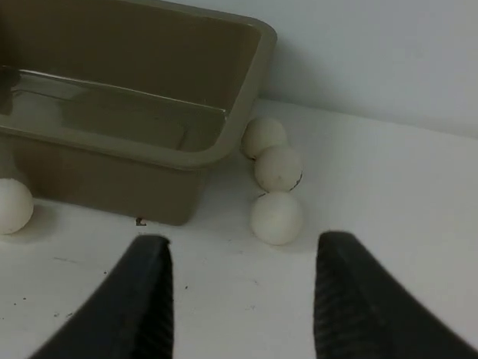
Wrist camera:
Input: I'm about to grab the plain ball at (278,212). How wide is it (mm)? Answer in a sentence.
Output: For the plain ball at (278,212), the width is 39 millimeters.
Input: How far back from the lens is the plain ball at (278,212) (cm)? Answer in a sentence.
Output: In camera coordinates, the plain ball at (278,212) has a depth of 51.3 centimeters.
